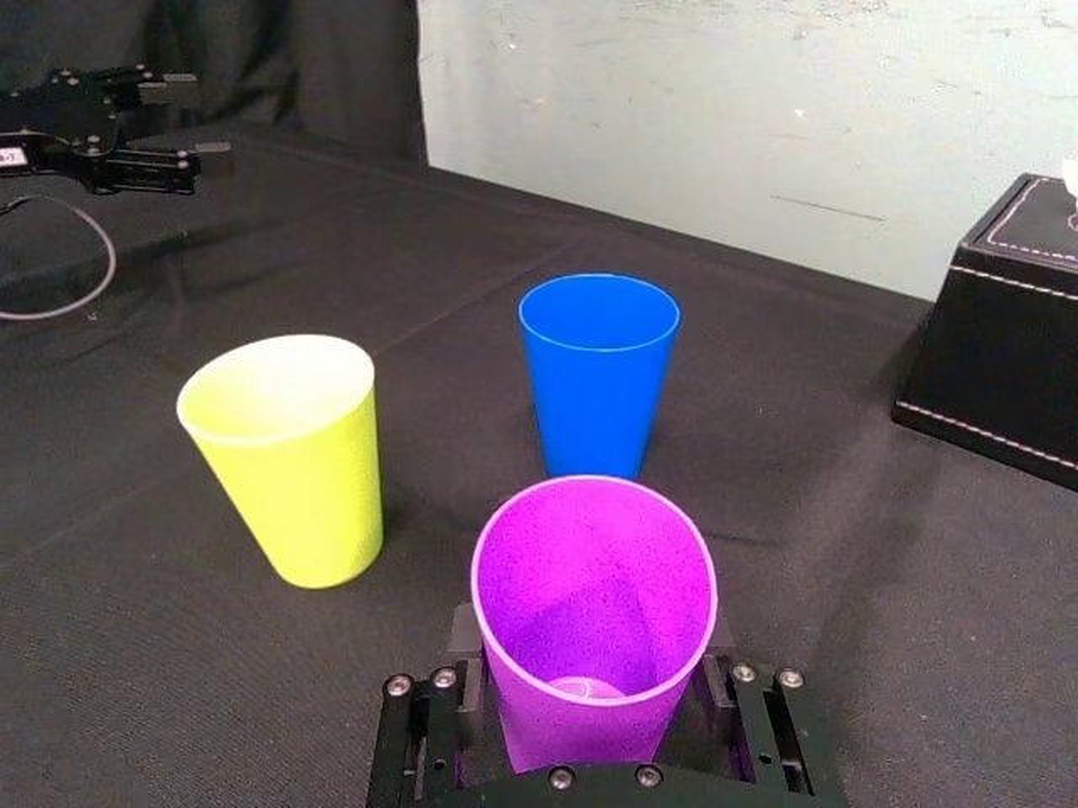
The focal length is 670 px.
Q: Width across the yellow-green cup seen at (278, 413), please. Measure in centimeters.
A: ~5.2 cm
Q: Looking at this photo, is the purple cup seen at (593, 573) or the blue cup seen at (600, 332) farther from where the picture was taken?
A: the blue cup
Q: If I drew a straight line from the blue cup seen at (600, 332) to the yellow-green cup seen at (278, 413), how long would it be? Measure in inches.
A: ~5.5 in
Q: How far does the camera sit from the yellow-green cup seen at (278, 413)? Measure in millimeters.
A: ~252 mm
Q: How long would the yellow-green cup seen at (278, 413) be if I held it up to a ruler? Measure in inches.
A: ~3.6 in
